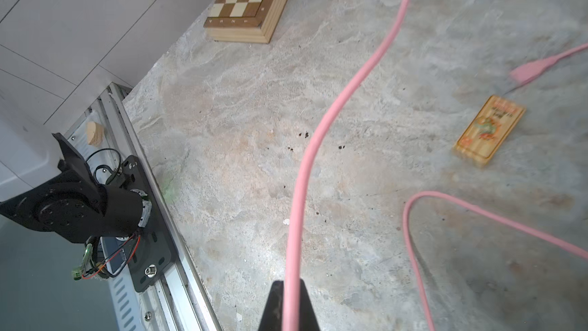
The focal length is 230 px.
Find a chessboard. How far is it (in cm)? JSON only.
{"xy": [246, 9], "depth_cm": 35.5}
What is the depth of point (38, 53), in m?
0.404
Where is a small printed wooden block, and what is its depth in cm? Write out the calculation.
Position in the image: (487, 131)
Opposite edges: (468, 157), (509, 101)
Apparent span = √((509 - 468)² + (157 - 101)²) = 69 px
Actual span ≈ 6.2 cm
Distance = focal length · actual span / apparent span = 230 · 6.2 / 69 = 20.7 cm
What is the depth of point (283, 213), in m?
0.271
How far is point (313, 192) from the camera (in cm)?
26.4
